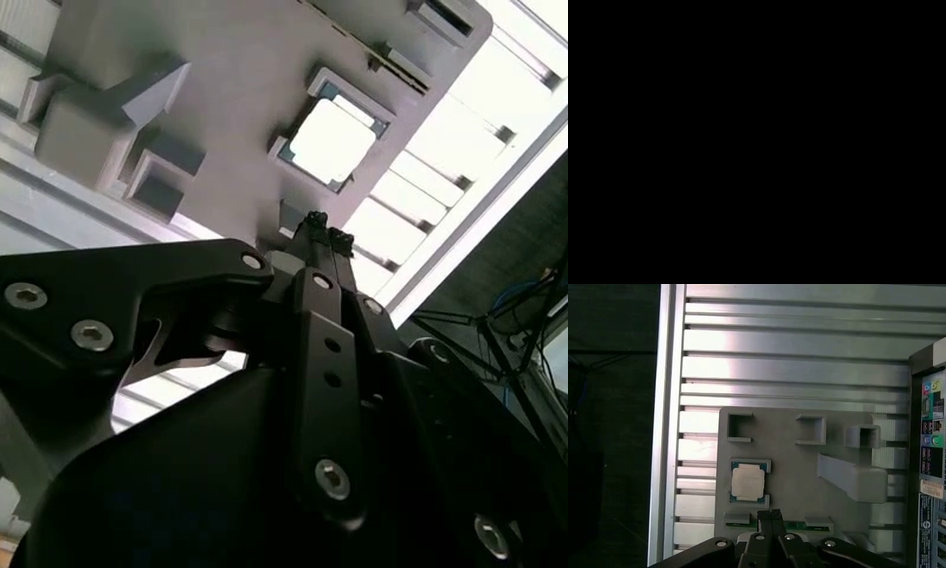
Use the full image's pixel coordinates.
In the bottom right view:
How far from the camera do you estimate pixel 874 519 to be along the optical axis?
0.34 m

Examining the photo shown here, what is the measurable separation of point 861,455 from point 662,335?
33.5cm

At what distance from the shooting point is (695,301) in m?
0.35

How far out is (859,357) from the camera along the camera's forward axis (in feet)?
1.12

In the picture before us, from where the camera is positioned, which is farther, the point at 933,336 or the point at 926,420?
the point at 933,336

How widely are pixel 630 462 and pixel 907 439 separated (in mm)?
1215

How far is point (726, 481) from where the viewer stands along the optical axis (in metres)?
0.33

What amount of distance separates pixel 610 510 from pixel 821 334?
1294mm

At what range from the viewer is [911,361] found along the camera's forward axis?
32.3 cm

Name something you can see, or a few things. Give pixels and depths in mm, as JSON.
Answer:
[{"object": "cpu", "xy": [748, 482], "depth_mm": 314}]

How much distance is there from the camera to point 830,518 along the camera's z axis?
32.8 cm

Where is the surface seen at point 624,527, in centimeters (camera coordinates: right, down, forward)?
(-66.2, 49.8, 116.8)

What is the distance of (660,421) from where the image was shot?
33.8 centimetres

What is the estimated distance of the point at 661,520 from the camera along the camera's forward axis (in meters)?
0.34

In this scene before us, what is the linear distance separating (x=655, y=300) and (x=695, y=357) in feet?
3.71

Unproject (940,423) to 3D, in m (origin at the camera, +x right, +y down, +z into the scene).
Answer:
(0.229, -0.006, 0.286)

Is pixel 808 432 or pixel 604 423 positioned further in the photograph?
pixel 604 423
